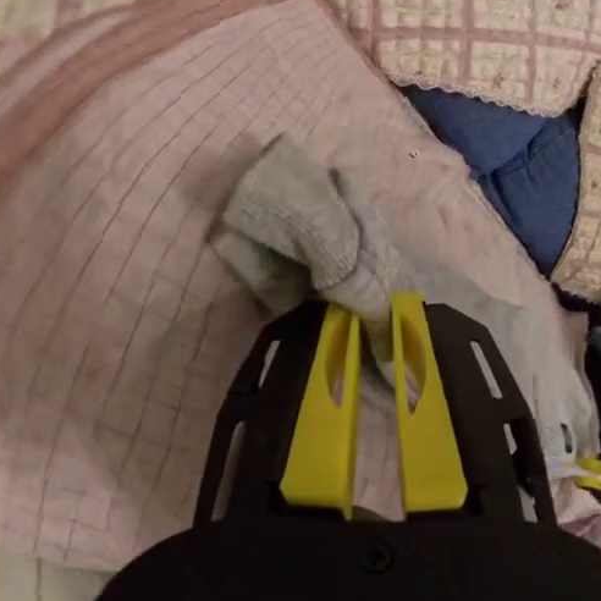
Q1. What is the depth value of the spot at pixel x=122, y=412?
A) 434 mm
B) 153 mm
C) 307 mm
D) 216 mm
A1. D)

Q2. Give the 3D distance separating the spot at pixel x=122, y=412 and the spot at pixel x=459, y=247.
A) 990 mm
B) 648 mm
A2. B)

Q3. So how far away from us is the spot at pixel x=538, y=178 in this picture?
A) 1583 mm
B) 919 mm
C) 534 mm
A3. B)

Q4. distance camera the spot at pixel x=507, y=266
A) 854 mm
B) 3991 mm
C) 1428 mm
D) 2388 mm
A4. A)

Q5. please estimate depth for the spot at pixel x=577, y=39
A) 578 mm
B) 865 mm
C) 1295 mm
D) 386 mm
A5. A)

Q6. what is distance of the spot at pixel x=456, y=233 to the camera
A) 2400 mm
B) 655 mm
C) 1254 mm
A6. B)

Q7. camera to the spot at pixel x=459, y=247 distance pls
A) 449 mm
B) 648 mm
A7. B)

